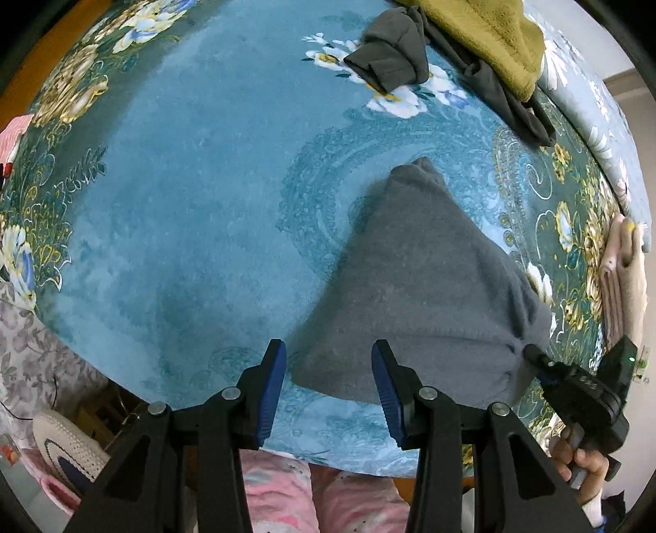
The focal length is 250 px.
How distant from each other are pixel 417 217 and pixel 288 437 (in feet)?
0.81

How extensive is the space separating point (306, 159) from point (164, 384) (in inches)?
10.39

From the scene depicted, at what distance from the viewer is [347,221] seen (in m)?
0.22

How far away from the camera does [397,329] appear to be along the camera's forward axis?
19.7cm

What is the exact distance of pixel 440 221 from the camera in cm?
19.8

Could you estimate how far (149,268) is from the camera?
0.673 feet

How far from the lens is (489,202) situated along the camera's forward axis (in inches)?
9.50

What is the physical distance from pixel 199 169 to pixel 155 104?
0.408 feet

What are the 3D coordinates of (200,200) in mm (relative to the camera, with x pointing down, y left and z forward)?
(-73, 114, 204)

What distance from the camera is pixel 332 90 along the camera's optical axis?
0.21 m

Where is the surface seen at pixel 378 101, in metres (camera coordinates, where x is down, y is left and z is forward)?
(-0.190, -0.057, 0.217)

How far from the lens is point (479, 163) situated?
0.23m

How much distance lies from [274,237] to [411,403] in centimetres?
17.4

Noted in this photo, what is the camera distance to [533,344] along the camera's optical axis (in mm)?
205

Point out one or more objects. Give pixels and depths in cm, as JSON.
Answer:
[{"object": "blue floral blanket", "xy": [185, 205], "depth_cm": 20.3}, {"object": "grey knit garment", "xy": [422, 295], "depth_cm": 19.9}]
